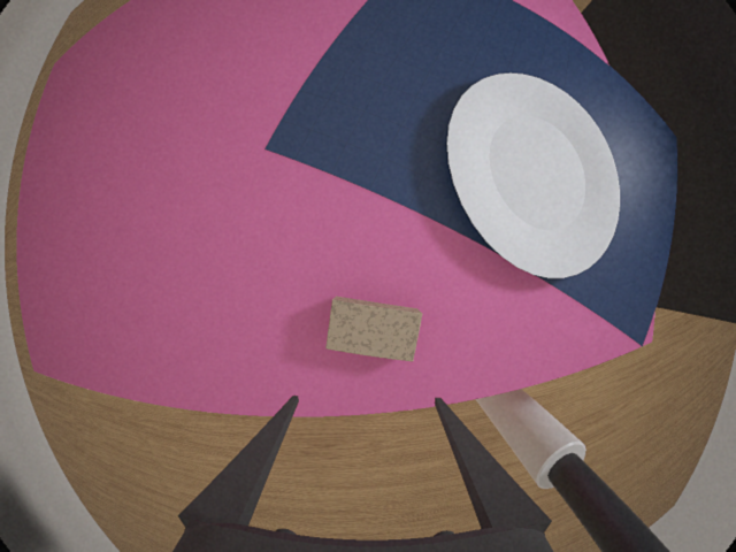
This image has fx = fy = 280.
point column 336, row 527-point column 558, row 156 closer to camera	point column 558, row 156
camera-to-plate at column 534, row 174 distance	10.3 inches
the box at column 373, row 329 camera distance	9.9 inches
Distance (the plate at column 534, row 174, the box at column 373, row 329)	9.6 inches
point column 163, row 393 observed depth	11.4 inches
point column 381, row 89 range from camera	10.4 inches
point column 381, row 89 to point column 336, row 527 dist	82.2 inches
